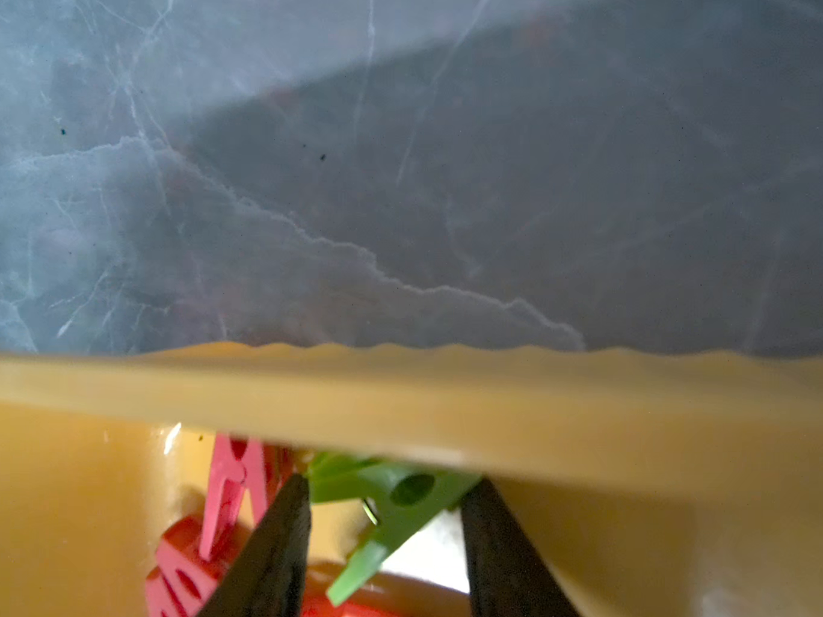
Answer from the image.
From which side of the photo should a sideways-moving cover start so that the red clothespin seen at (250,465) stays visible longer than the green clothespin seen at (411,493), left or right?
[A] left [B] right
B
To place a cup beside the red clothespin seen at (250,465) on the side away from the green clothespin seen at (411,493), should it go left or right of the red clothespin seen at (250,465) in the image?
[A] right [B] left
B
